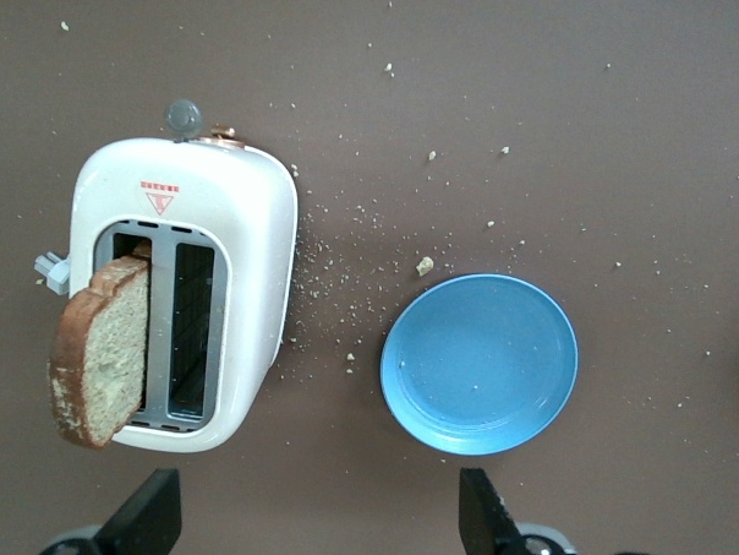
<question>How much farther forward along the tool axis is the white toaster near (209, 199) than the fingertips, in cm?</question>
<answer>13.9 cm</answer>
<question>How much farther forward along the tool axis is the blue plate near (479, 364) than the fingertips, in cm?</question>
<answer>32.8 cm</answer>
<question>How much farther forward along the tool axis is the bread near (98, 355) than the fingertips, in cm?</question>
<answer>10.3 cm</answer>
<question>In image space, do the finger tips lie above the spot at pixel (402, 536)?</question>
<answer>yes</answer>
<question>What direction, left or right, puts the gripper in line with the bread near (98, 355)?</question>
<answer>left</answer>
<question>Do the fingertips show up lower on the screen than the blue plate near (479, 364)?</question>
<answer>yes</answer>
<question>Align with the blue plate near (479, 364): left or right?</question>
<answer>right</answer>
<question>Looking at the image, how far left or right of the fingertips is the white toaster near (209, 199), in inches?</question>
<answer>left by 3.1 in</answer>
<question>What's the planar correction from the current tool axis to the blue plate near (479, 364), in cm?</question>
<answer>right by 14.3 cm; down by 3.5 cm</answer>
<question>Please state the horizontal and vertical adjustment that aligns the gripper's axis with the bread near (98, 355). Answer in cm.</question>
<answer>left by 13.2 cm; up by 2.1 cm</answer>
